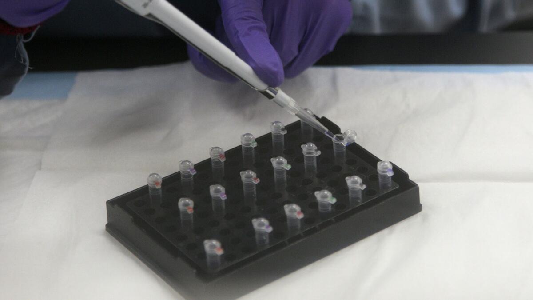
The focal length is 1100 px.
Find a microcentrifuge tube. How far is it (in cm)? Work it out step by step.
Position in the image: (248, 149)
Edge pixels: (248, 133), (248, 167)
Size in the image = 167 - 133 = 34 px
True size ~ 1.7 cm
Distance = focal length * true size / size in the image = 1100 * 1.7 / 34 = 55.0 cm
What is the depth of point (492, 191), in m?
0.553
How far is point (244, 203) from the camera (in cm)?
52.7
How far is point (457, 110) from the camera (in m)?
0.617
